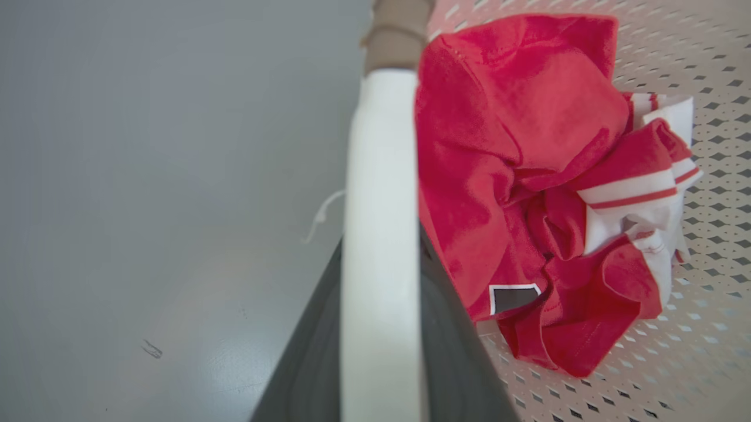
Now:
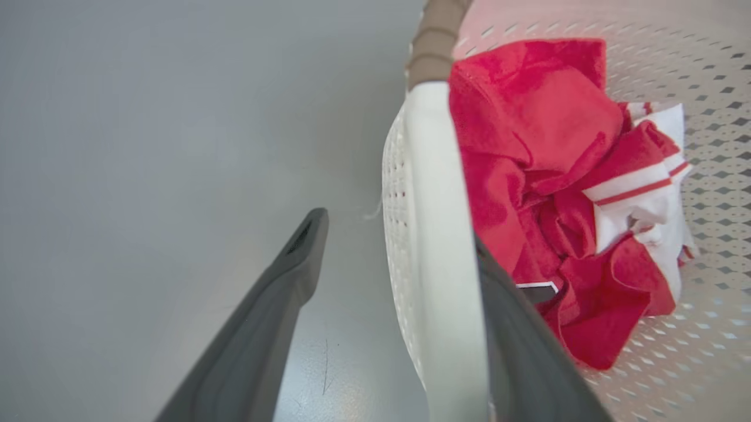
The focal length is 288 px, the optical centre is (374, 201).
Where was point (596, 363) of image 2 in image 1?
[576, 369]
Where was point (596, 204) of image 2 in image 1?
[590, 206]
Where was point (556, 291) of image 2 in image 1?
[539, 293]
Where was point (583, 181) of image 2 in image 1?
[578, 181]
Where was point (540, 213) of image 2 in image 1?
[527, 209]
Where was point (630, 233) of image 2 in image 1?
[625, 237]
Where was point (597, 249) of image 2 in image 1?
[585, 250]
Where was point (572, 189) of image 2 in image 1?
[566, 187]
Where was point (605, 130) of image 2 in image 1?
[609, 125]
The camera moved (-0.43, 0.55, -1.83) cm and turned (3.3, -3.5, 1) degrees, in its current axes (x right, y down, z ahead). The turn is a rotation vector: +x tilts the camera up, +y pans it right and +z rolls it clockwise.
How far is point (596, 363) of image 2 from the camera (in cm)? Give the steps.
In image 1: (576, 369)
Lens distortion: too large to triangulate
Depth by eye ≈ 16.2 cm
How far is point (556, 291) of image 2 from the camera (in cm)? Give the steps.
In image 1: (539, 293)
Lens distortion: small
Corrected for the turn = (539, 293) rotated by (-3.3, 3.5, -1) degrees = (569, 312)
Parallax in y = 312 - 291 = 21 px
Pixels from centre = 312 - 201 = 111 px
Depth = (focal length * move down - pixels from centre * move ahead) / parallax = (288 * 0.55 - 111 * (-1.83)) / 21 = (158.4 - (-203.13)) / 21 = 361.53 / 21 = 17.2 cm
